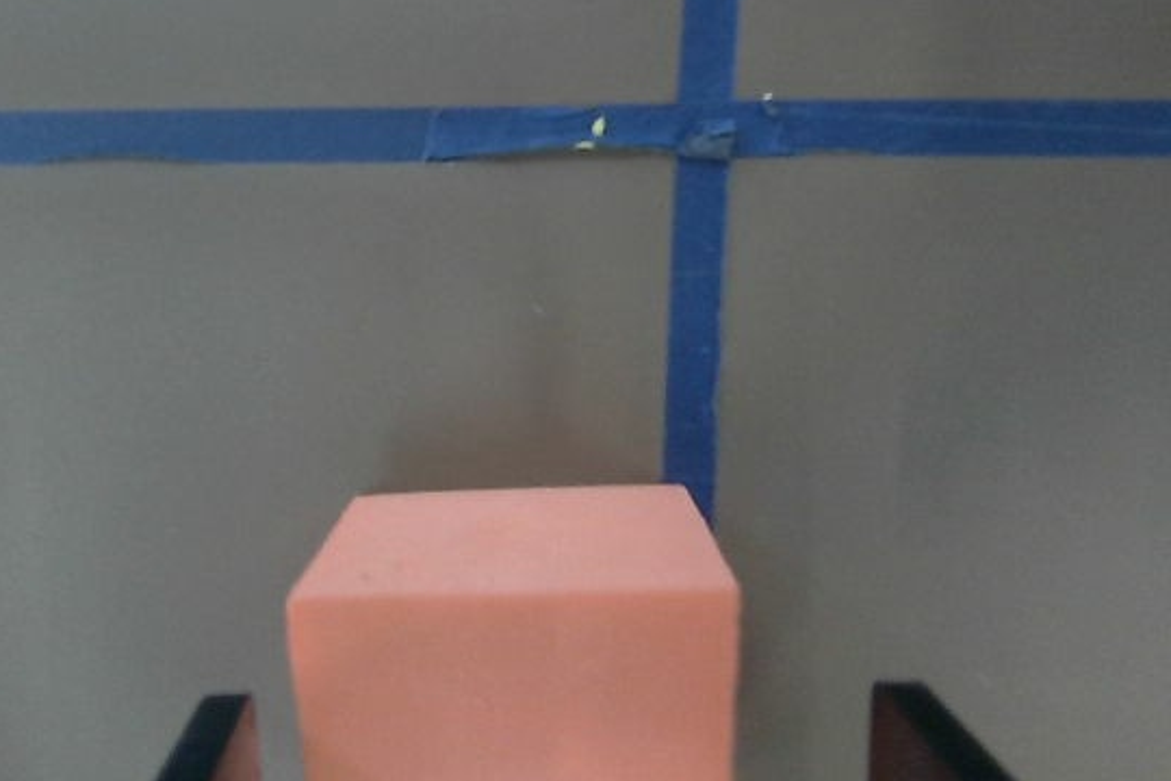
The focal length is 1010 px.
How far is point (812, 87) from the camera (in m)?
0.180
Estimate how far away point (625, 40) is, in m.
0.181
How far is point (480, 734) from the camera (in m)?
0.134
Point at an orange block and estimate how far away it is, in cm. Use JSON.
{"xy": [512, 660], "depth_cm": 13.3}
